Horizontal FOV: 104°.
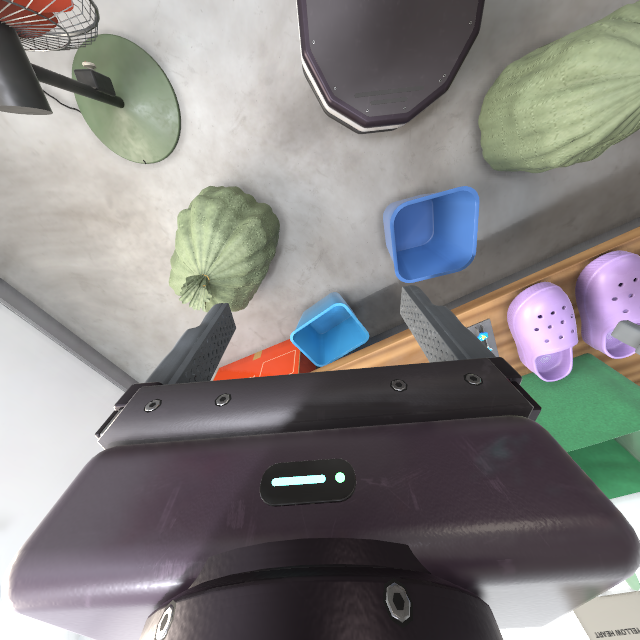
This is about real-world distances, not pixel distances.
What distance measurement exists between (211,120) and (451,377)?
131.3 centimetres

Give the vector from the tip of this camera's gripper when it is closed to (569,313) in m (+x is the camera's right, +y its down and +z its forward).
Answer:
(0.481, -0.004, 0.311)

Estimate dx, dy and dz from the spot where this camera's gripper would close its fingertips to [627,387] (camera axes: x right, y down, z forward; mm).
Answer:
(642, 148, 352)

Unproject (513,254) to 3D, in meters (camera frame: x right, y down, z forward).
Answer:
(1.011, -0.342, 1.294)

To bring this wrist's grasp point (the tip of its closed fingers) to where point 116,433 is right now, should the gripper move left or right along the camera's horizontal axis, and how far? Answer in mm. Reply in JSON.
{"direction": "left", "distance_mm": 51}

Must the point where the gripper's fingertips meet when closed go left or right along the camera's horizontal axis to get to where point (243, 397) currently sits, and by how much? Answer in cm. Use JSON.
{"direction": "left", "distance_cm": 1.9}

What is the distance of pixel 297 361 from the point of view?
1309mm

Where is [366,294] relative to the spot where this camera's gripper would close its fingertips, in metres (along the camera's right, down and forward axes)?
(0.265, -0.136, 1.233)

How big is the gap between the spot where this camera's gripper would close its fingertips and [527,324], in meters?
0.539

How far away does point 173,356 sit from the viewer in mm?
113

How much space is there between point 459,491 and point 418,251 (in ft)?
4.291

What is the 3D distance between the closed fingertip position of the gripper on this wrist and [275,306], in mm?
1288

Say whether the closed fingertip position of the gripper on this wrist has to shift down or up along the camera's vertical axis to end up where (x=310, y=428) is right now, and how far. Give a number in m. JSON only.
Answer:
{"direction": "down", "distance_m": 0.035}

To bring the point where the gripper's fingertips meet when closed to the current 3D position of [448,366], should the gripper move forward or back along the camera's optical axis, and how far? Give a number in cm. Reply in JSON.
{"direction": "back", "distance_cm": 8.9}

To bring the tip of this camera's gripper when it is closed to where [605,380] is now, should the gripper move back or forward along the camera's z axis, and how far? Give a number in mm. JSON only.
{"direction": "forward", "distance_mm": 378}

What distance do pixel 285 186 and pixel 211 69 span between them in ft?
1.484

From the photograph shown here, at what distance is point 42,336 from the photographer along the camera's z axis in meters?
1.364

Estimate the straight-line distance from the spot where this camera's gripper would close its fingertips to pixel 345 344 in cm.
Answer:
119.1

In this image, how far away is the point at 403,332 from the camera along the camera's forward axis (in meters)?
0.592

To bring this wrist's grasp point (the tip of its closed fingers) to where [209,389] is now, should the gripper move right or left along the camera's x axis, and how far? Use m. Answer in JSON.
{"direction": "left", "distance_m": 0.031}
